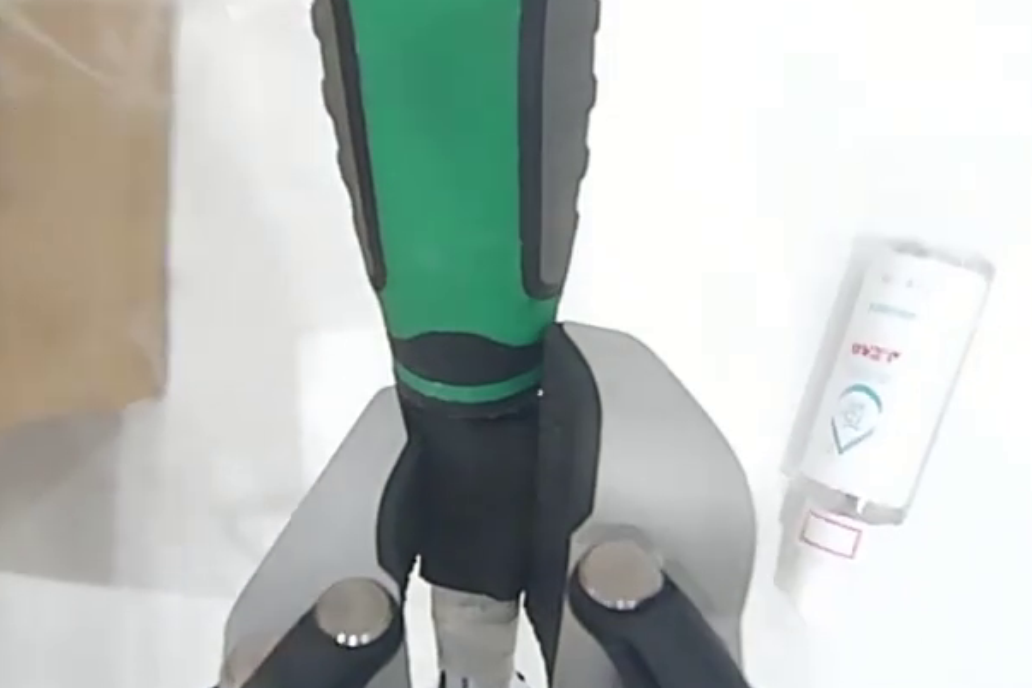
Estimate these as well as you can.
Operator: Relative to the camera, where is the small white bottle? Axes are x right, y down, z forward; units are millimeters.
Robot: [126, 7, 281]
